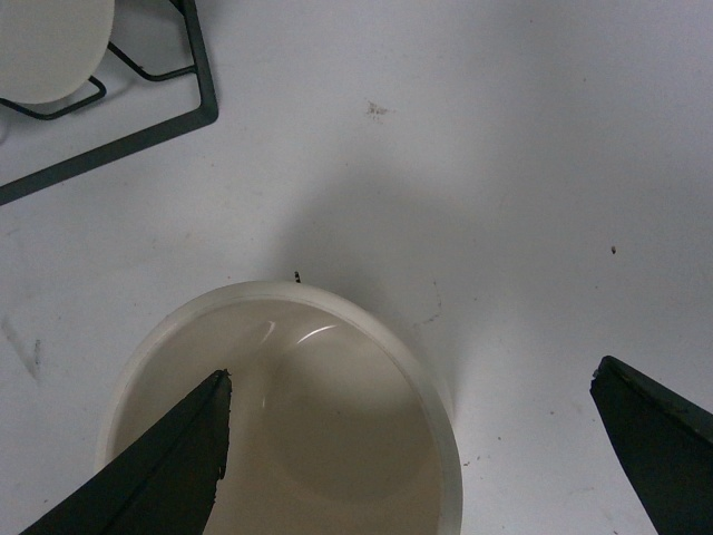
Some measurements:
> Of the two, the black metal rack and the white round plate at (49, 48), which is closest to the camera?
Of the two, the black metal rack and the white round plate at (49, 48), the one nearest the camera is the white round plate.
